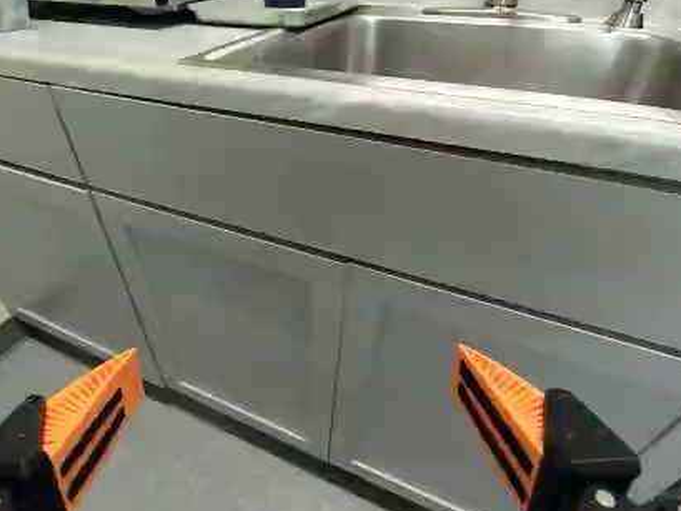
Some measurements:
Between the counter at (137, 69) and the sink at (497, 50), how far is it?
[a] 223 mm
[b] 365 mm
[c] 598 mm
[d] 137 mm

[c]

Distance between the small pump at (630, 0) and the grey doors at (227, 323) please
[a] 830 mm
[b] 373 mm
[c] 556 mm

[a]

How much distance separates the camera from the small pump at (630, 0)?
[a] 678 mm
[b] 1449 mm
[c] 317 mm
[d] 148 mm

[a]

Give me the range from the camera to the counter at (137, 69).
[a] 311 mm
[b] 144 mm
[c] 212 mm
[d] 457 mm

[d]

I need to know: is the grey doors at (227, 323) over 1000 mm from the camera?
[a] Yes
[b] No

[b]

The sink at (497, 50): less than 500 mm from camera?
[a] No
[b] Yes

[a]

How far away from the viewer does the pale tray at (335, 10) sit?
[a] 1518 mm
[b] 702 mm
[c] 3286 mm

[b]

